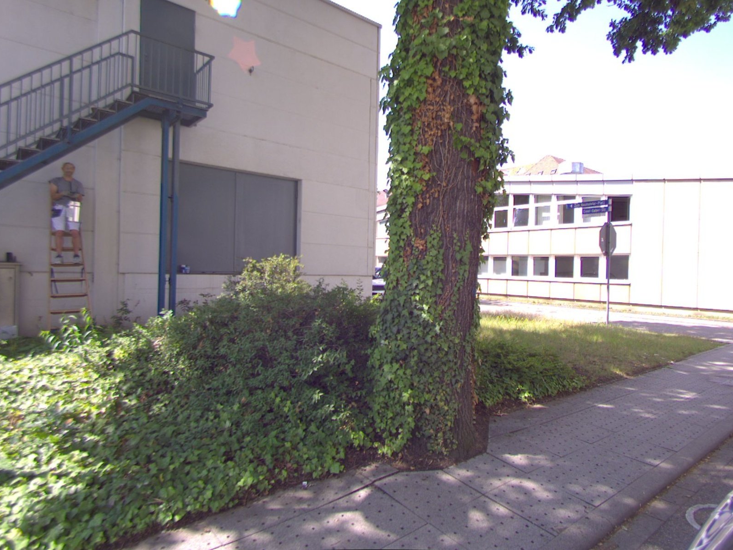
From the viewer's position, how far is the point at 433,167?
359cm

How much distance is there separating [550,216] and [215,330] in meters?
21.8

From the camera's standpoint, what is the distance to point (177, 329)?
4.26 m

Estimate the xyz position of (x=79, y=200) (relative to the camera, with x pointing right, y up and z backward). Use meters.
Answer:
(-5.00, 1.25, -8.05)

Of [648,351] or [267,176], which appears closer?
[648,351]

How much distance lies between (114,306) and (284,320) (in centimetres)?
643

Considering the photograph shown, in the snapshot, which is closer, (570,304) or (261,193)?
(261,193)

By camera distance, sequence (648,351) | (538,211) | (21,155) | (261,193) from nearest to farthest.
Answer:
(21,155) < (648,351) < (261,193) < (538,211)

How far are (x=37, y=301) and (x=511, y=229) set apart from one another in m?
20.8

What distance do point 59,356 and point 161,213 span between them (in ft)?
12.9

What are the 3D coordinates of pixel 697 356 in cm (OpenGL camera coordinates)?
(607, -144, -821)

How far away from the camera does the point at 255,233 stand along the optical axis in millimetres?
10577

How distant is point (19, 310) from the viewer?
7.98 m

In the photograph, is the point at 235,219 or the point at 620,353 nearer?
the point at 620,353

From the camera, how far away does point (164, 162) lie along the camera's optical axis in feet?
30.7

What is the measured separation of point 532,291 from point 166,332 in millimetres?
21026

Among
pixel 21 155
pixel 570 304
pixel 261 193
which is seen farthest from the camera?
pixel 570 304

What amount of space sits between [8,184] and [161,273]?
2701 mm

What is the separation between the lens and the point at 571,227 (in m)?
21.6

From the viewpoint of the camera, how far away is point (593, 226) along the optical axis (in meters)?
20.4

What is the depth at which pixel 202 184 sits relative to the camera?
9.85 meters

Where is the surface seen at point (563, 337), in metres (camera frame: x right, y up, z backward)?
(3.88, -1.18, -8.87)

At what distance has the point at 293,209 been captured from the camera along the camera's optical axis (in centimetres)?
1123
